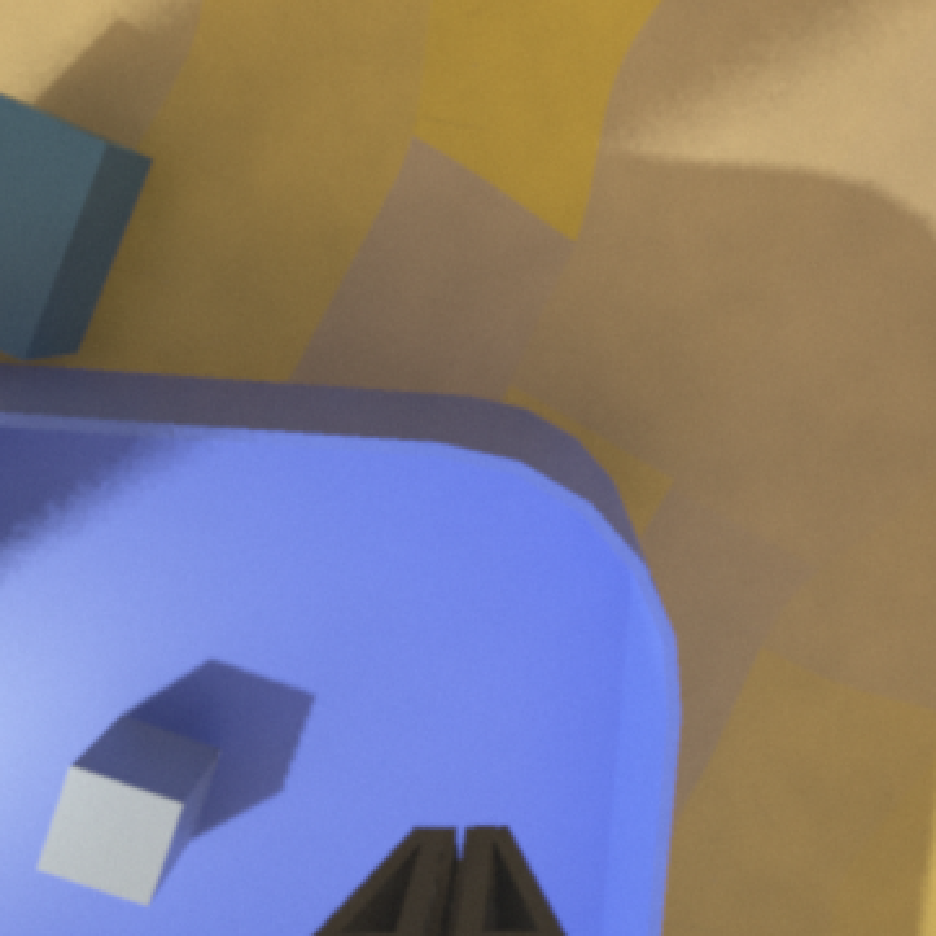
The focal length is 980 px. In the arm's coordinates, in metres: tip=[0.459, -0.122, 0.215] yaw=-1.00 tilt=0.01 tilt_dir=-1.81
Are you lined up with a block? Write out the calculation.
Block: at (128, 810)
Going straight down, the gripper lands at: (509, 535)
Gap right in the image ≈ -0.086 m
Gap up in the image ≈ -0.055 m
Image right, in the arm's axes = (cos(yaw), sin(yaw)) = (cos(-1.00), sin(-1.00)) = (0.540, -0.841)
Image up, in the arm's axes = (-sin(yaw), cos(yaw)) = (0.841, 0.540)
Move = gap right · image right + gap up · image up = -0.086 · (0.540, -0.841) + (-0.055) · (0.841, 0.540) = (-0.093, 0.043) m
Goal = tip + move = (0.459, -0.122) + (-0.093, 0.043) = (0.366, -0.079) m
Distance to move = √((-0.093)² + 0.043²) = 0.102 m
Lined up (within 0.02 m)? 0.102 ≥ 0.02, so no
